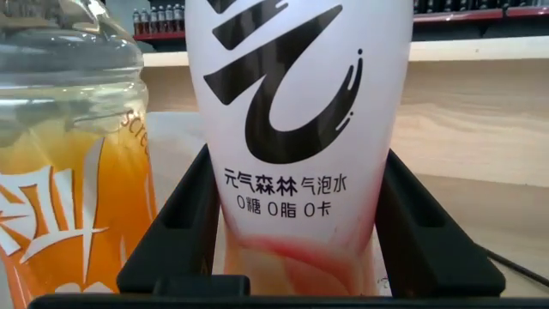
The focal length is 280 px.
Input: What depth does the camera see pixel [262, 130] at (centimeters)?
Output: About 7.1cm.
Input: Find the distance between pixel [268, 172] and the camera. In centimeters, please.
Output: About 7.6cm.
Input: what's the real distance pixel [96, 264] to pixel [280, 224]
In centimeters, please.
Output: About 8.3cm.
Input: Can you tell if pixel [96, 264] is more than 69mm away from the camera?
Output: Yep.
